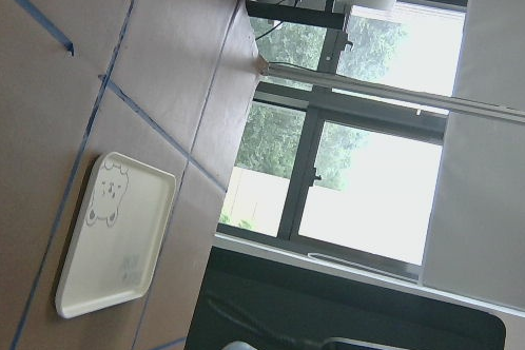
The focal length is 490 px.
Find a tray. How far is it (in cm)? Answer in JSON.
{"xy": [120, 226], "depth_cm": 76.3}
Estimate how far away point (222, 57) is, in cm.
109.5
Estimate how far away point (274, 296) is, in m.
2.10
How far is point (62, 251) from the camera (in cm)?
61.6
